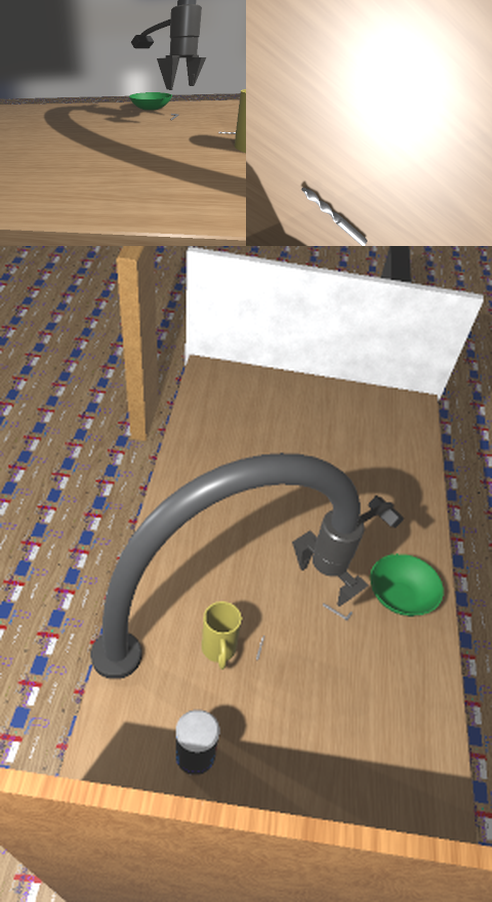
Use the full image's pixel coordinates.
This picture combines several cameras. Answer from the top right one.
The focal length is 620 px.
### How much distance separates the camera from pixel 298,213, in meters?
0.321 m

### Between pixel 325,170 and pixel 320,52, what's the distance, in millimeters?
71 mm

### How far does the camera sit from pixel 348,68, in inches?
10.1 in

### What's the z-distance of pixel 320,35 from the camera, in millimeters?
244 mm

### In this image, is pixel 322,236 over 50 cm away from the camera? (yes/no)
no

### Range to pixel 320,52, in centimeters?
25.0 cm

